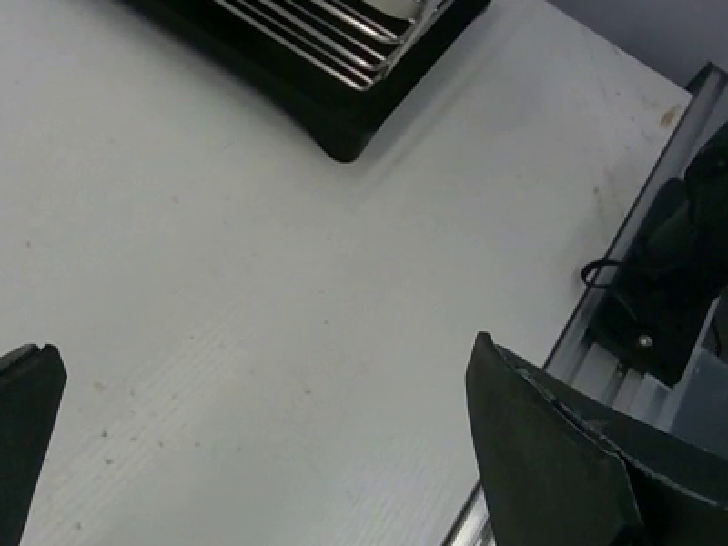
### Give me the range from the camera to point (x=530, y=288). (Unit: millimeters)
~536 millimeters

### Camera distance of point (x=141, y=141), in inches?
~19.4 inches

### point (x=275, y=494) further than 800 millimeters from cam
no

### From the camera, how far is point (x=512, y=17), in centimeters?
~71.2 centimeters

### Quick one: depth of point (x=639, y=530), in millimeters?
~85 millimeters

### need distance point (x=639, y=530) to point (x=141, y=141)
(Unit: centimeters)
~46.8 centimeters

